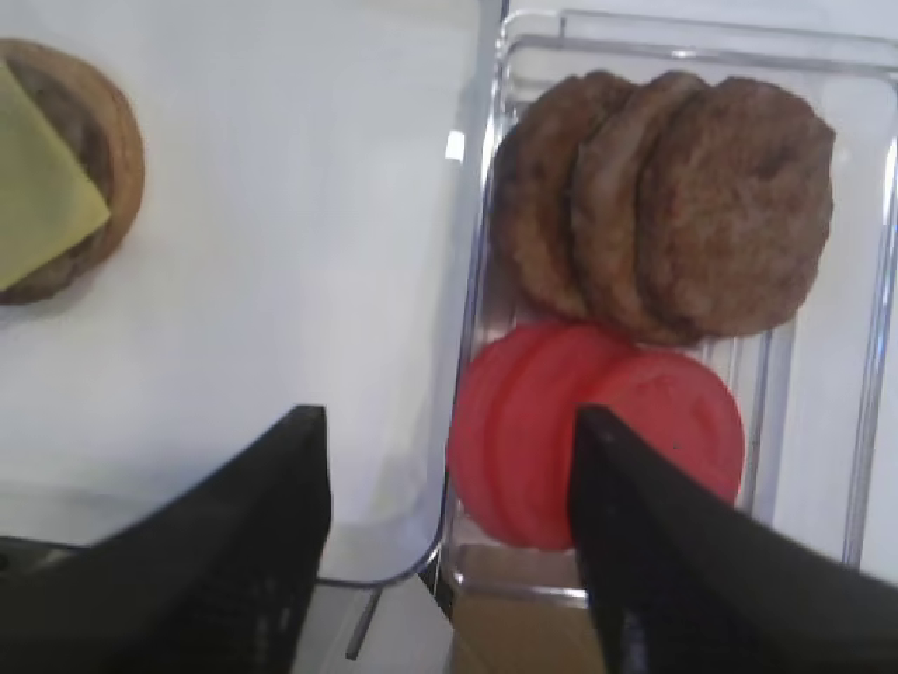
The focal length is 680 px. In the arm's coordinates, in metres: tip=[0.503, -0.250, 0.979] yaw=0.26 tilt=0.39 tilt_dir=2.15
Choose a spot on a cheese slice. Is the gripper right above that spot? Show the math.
Cheese slice: at (51, 204)
Spot straight below the gripper: (487, 392)
Error right in the image ~ -0.150 m
Error up in the image ~ 0.061 m
Image right, in the arm's axes = (cos(yaw), sin(yaw)) = (cos(0.26), sin(0.26)) = (0.966, 0.257)
Image up, in the arm's axes = (-sin(yaw), cos(yaw)) = (-0.257, 0.966)
Move = error right * image right + error up * image up = -0.150 * (0.966, 0.257) + 0.061 * (-0.257, 0.966) = (-0.161, 0.020) m
Goal = tip + move = (0.503, -0.250) + (-0.161, 0.020) = (0.342, -0.230) m
Length of the move = sqrt((-0.161)**2 + 0.020**2) = 0.162 m
Lined up (within 0.02 m)? 0.162 >= 0.02, so no
